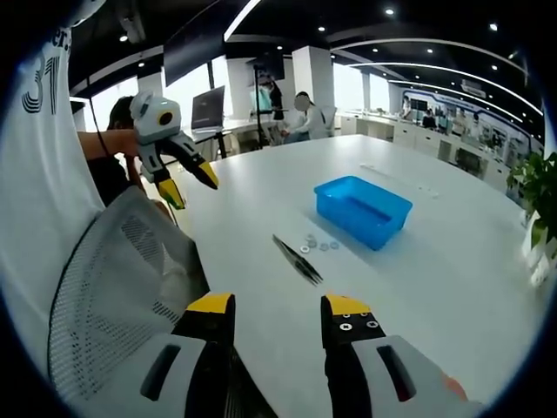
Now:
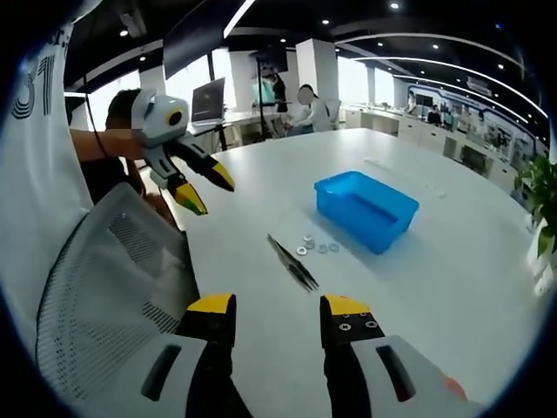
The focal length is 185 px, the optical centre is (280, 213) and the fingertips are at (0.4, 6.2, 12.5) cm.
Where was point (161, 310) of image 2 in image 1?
[172, 306]
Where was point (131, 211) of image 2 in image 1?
[141, 212]
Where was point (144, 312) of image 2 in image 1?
[155, 308]
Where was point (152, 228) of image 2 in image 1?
[161, 228]
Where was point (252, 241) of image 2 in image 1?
[257, 242]
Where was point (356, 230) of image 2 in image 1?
[354, 229]
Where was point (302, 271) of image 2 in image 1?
[307, 267]
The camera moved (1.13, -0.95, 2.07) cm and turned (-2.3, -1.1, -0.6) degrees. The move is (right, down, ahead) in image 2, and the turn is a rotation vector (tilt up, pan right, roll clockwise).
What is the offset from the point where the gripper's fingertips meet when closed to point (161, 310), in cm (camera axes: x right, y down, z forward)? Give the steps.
In image 1: (172, 306)
Lens distortion: too large to triangulate
Depth ≈ 17.1 cm
Right of the camera ≈ -14.8 cm
Down from the camera ≈ 12.1 cm
From the fingertips = (right, down, depth) - fingertips = (-14.8, 12.1, 17.1) - (0.4, 6.2, 12.5) = (-15.2, 5.9, 4.6) cm
Between the fingers? no
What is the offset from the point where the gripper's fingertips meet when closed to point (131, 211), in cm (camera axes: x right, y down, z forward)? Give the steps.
In image 1: (141, 212)
Lens distortion: too large to triangulate
Depth ≈ 21.5 cm
Right of the camera ≈ -22.7 cm
Down from the camera ≈ -0.3 cm
From the fingertips = (right, down, depth) - fingertips = (-22.7, -0.3, 21.5) - (0.4, 6.2, 12.5) = (-23.1, -6.5, 9.0) cm
Between the fingers? no
